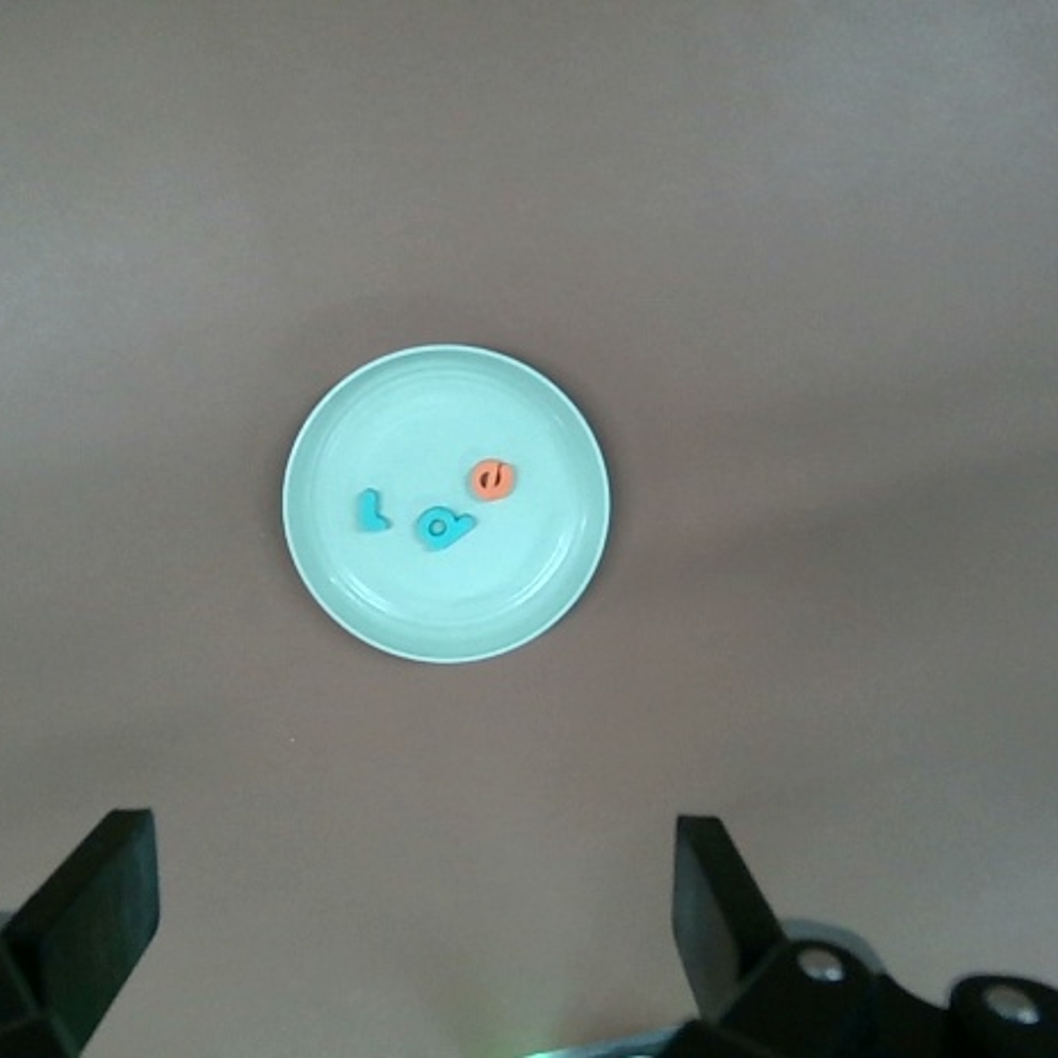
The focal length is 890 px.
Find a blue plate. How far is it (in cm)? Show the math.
Location: (443, 477)
Edges: (283, 503), (607, 503)
Size in the image = 607 - 283 = 324 px
Physical size ≈ 19.8 cm
Distance = focal length · physical size / size in the image = 890 · 19.8 / 324 = 54.4 cm
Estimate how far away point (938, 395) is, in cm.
55.4
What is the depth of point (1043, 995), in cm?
9.6
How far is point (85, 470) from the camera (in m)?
0.552
